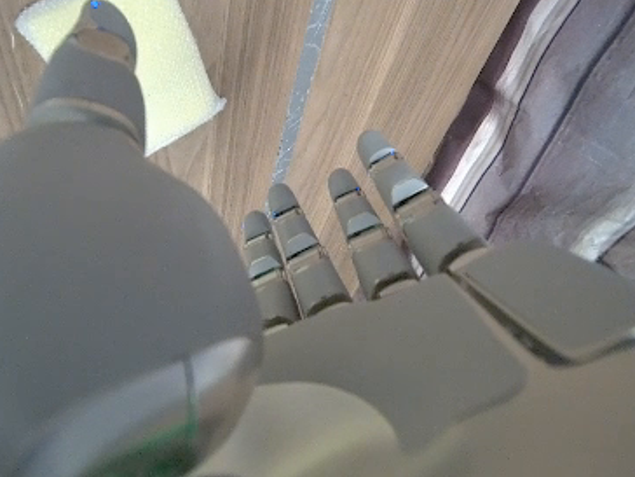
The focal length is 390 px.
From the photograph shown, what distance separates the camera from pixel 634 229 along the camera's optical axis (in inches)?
15.82

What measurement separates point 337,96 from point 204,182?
13.9 centimetres

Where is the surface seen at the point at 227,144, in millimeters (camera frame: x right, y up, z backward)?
(-74, 71, -312)

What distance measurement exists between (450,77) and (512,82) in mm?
74

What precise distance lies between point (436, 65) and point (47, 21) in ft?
1.15

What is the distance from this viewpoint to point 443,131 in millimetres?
516

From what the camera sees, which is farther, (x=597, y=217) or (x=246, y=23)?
(x=597, y=217)

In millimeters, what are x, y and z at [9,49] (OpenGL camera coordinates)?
(-155, 87, -185)

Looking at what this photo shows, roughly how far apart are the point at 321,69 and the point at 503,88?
262mm

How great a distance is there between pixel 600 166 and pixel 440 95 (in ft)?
0.60

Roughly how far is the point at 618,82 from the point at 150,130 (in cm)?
43.6

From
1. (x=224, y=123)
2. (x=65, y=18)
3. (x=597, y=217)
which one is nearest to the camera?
(x=65, y=18)

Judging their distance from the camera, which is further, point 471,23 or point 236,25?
point 471,23

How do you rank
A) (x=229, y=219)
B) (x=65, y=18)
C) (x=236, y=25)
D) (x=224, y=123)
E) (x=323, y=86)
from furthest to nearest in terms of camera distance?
1. (x=229, y=219)
2. (x=323, y=86)
3. (x=224, y=123)
4. (x=236, y=25)
5. (x=65, y=18)

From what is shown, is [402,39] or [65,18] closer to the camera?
[65,18]

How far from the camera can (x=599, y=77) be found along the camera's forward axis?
0.40 meters

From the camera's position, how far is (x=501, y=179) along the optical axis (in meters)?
0.51

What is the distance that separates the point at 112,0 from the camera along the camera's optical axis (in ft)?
0.62

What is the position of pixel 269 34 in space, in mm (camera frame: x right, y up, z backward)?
(-34, 132, -266)

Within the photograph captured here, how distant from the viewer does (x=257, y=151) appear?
337 millimetres

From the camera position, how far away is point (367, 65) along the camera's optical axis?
345mm

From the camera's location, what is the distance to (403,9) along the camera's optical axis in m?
0.33

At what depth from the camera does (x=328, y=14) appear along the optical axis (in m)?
0.28
